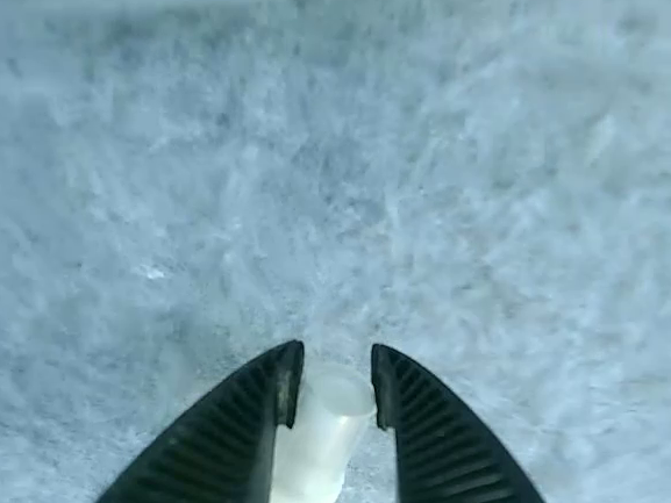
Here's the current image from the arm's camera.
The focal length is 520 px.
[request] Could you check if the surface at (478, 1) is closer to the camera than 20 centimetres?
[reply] Yes.
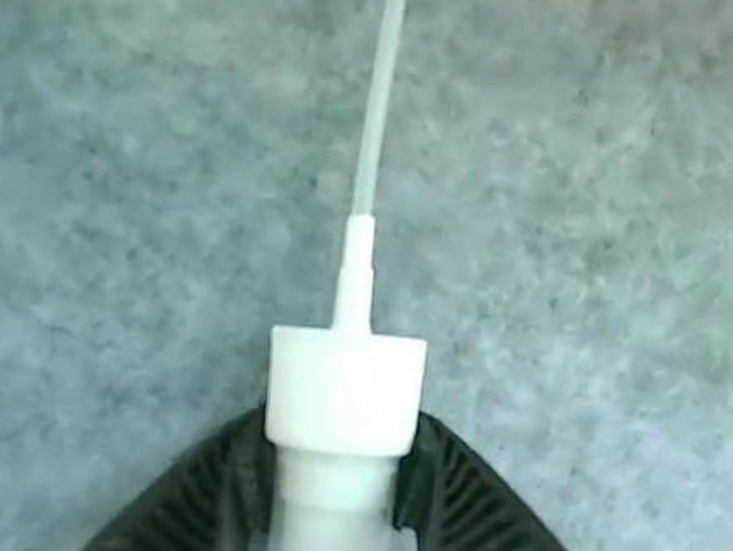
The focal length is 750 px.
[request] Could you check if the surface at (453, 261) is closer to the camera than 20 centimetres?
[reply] Yes.
